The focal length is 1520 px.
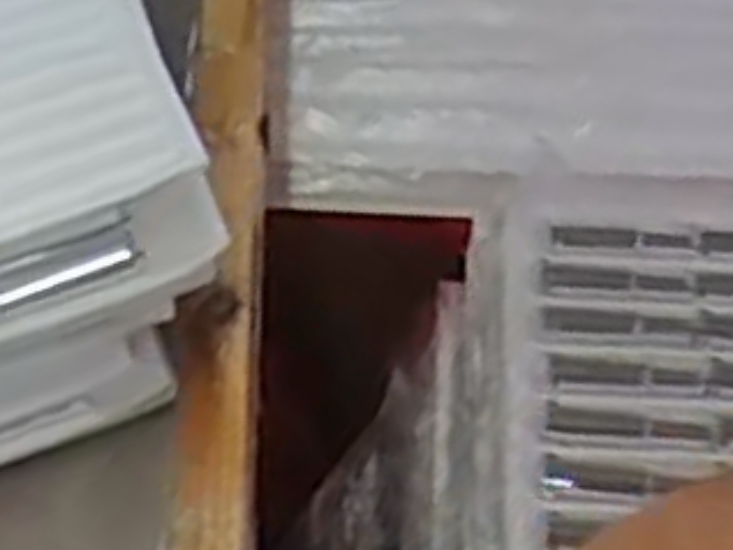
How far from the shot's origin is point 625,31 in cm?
88.9

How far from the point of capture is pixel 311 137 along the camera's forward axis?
2.799 feet

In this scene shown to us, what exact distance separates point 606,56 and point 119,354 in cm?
39.9

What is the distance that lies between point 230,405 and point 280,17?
35.0 cm

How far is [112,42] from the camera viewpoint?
596mm

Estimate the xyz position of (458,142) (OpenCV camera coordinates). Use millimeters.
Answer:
(51, -74, 841)

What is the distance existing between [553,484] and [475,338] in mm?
108

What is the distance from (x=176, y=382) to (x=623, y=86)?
1.193ft

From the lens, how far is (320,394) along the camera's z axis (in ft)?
3.677

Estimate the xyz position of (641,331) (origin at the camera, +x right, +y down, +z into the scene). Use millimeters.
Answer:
(135, 28, 751)

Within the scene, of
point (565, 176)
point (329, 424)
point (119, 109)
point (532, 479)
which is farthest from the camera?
point (329, 424)

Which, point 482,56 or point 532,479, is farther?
point 482,56

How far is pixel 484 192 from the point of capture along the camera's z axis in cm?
83.4

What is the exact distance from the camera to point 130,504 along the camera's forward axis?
1.976 feet

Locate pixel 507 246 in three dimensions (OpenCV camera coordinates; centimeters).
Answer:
(7.3, -1.5, 78.4)

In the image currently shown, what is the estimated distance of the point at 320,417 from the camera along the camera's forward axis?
1126mm

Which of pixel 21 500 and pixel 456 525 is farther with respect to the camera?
pixel 456 525

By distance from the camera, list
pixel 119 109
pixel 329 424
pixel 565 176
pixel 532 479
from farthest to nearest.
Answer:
pixel 329 424
pixel 565 176
pixel 532 479
pixel 119 109

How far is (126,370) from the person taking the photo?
0.604m

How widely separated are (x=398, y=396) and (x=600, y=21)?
253 mm

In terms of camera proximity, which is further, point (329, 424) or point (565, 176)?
point (329, 424)

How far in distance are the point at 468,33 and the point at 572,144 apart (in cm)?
10.3

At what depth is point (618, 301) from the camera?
764 mm
